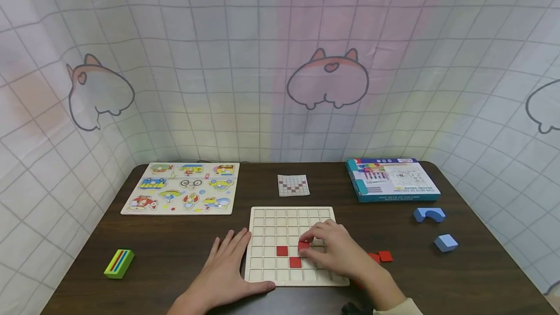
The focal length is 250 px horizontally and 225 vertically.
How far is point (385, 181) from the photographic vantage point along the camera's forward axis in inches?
28.75

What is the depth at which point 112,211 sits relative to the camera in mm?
666

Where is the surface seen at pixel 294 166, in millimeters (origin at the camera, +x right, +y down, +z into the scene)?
(49, 34, 853)

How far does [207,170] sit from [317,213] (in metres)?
0.381

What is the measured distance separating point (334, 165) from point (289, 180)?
18.9cm

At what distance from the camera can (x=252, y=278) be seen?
0.522 meters

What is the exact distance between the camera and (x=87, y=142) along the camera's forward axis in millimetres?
572

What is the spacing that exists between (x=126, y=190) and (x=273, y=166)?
0.456 m

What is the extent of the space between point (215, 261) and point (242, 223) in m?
0.140

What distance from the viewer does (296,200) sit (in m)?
0.713

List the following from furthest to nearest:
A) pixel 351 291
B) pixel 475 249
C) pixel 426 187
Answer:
pixel 426 187 → pixel 475 249 → pixel 351 291

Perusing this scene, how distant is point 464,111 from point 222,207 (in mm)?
754

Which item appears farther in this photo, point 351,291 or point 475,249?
point 475,249

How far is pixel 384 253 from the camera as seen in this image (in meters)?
0.578

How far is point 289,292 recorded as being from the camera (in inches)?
20.21

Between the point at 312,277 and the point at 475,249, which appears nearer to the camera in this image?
the point at 312,277

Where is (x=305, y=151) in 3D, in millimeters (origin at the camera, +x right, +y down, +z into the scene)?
(85, -21, 816)

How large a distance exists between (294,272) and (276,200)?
8.87 inches

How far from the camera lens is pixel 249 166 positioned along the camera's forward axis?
827 mm

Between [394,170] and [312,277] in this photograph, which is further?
[394,170]

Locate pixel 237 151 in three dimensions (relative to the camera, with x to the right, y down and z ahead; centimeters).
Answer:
(-14.1, -2.2, 82.4)

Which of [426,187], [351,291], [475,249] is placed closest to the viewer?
[351,291]

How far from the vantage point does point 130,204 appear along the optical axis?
2.242 feet
